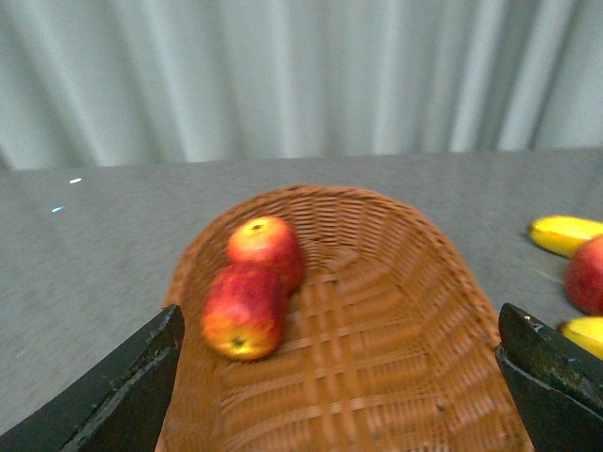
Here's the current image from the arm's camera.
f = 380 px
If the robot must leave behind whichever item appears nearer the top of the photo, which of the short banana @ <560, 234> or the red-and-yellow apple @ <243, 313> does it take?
The red-and-yellow apple.

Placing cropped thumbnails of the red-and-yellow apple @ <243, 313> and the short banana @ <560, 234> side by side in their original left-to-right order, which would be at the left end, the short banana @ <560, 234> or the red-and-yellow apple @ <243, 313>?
The red-and-yellow apple.

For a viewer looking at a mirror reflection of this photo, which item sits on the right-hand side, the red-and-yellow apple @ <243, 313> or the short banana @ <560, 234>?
The red-and-yellow apple.

